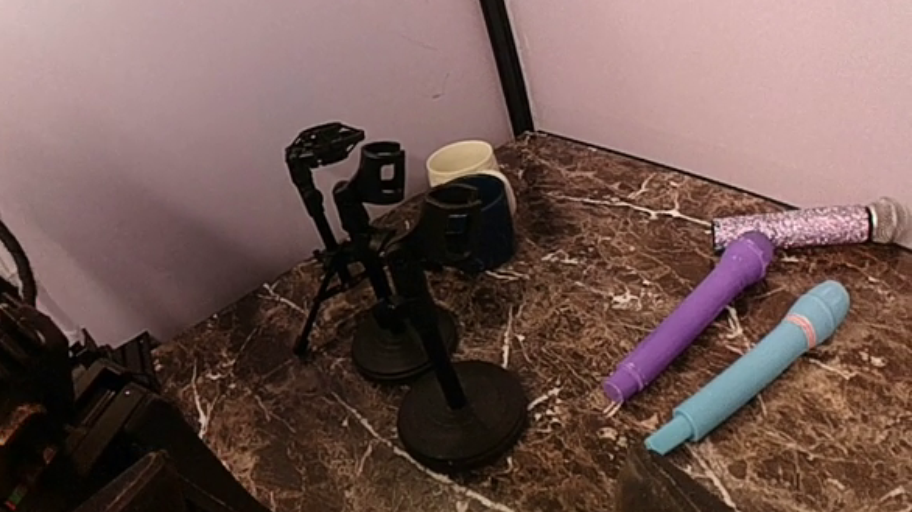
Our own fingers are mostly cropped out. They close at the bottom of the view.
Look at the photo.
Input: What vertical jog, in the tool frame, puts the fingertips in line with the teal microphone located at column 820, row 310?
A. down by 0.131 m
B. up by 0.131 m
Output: A
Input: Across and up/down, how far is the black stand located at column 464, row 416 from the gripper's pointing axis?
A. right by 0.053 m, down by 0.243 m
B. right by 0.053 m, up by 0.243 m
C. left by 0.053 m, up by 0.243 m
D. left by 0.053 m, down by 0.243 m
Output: A
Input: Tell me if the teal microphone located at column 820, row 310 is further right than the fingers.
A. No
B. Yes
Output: B
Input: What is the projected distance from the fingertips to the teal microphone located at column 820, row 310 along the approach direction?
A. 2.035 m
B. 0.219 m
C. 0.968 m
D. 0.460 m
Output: B
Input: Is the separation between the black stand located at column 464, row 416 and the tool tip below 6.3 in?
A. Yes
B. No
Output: B
